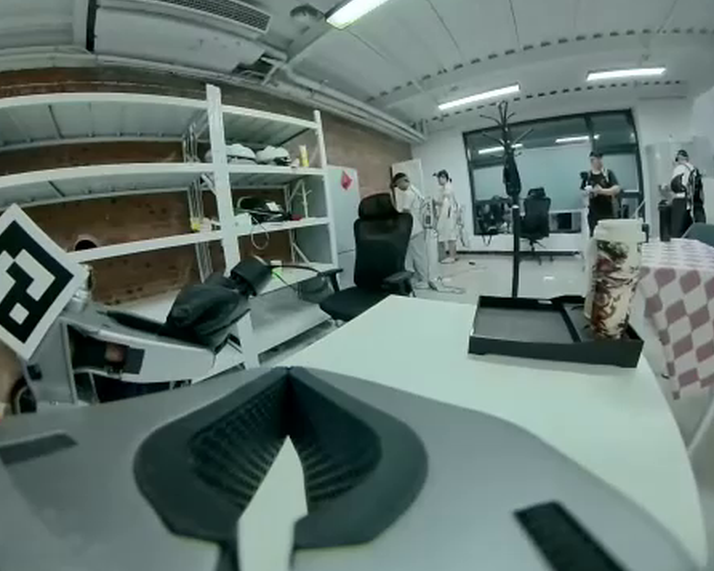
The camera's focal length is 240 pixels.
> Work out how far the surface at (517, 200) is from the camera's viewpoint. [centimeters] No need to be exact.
167
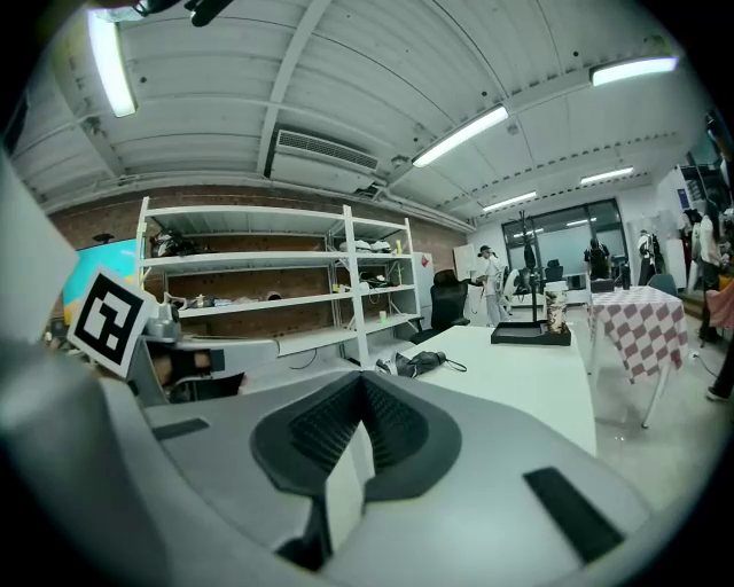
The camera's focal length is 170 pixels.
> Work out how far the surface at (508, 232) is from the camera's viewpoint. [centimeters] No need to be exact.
414
